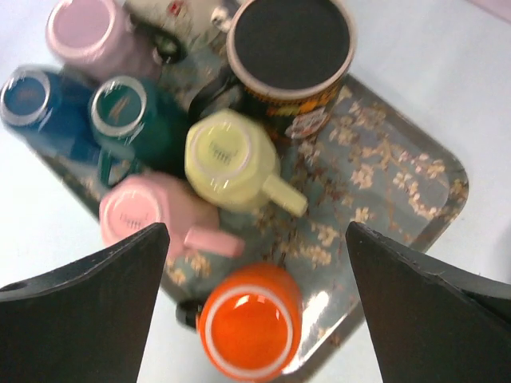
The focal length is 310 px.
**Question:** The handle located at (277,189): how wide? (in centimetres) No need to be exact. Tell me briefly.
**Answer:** It measures about 2 cm.

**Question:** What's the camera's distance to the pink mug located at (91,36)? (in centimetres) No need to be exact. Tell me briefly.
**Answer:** 30 cm.

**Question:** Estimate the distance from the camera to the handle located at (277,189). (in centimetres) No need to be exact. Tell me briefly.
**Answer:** 27 cm, roughly.

